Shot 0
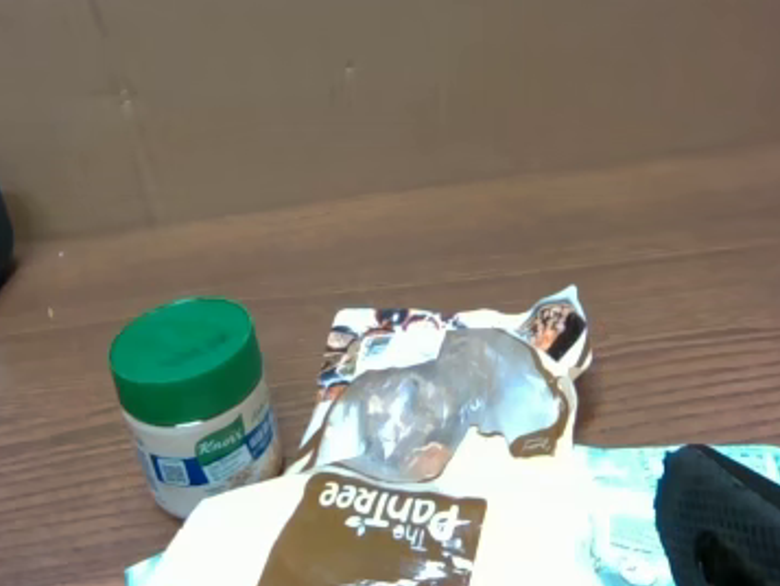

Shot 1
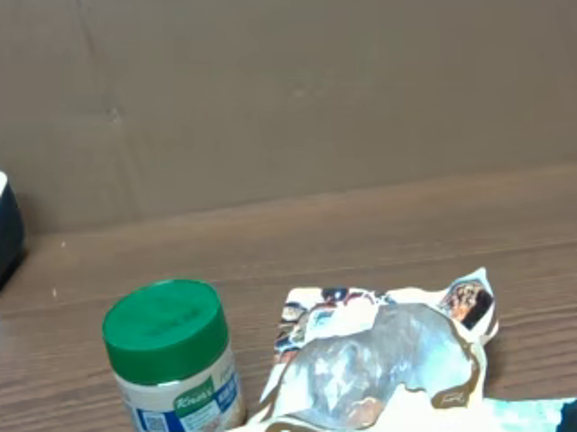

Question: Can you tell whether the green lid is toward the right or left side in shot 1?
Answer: left

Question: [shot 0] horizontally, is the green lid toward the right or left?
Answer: left

